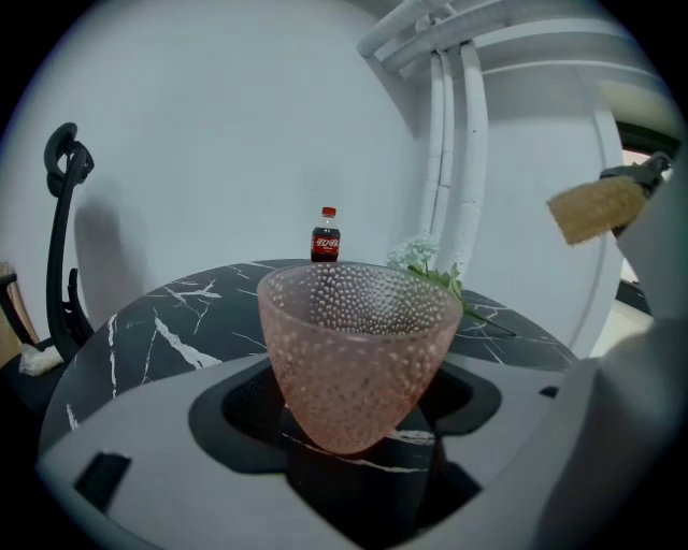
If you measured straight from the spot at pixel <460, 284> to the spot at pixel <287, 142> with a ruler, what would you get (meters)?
0.783 m
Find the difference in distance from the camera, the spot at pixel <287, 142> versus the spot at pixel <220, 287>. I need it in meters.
0.298 m
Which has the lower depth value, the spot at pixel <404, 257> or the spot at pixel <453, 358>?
the spot at pixel <453, 358>
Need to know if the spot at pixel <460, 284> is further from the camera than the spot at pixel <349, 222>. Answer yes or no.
no
